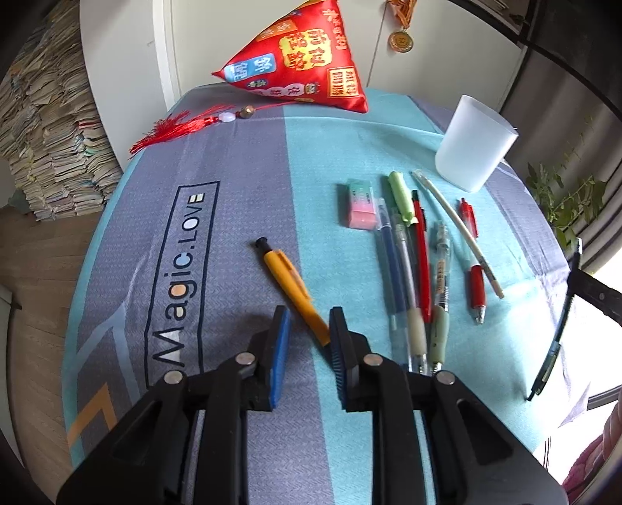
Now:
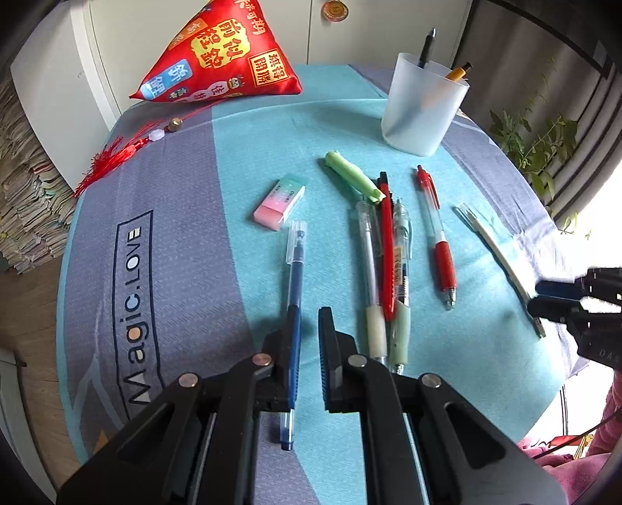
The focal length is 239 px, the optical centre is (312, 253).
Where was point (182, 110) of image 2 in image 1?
[254, 101]
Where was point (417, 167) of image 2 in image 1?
[461, 199]
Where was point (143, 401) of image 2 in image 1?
[171, 360]
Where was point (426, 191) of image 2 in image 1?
[467, 221]
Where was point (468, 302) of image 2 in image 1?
[494, 322]
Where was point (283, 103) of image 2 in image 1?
[351, 118]
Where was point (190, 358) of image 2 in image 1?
[238, 324]
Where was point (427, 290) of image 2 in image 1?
[461, 305]
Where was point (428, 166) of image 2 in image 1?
[471, 201]
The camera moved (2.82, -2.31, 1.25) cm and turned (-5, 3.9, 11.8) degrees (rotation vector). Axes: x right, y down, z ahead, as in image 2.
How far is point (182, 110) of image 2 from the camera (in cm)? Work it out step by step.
In image 1: (254, 101)
Lens distortion: too large to triangulate
Depth by eye ≈ 24.4 cm
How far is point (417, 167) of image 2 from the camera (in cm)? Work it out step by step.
In image 1: (461, 199)
Lens distortion: too large to triangulate
Depth by eye ≈ 21.2 cm
